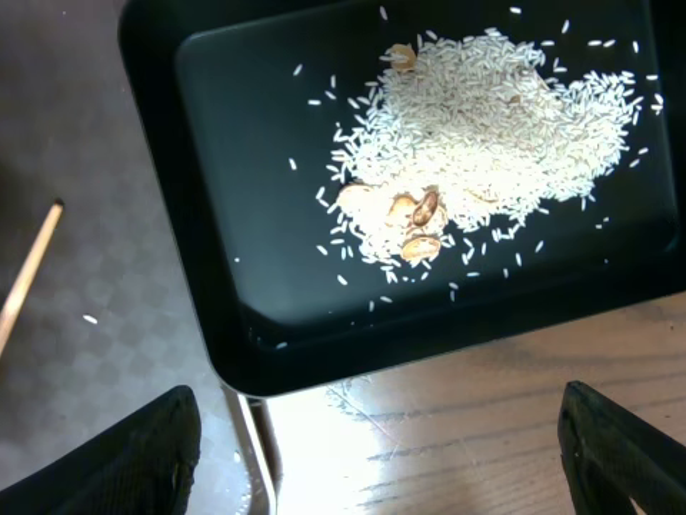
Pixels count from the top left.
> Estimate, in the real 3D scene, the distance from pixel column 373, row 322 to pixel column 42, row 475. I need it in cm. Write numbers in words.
twenty centimetres
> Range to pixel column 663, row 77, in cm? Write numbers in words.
twenty-four centimetres
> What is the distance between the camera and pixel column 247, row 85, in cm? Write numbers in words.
twenty-four centimetres
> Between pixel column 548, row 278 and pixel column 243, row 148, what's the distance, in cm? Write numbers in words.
eighteen centimetres
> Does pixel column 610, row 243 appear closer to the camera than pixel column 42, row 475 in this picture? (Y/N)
N
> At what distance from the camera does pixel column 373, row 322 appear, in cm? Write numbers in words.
twenty-five centimetres
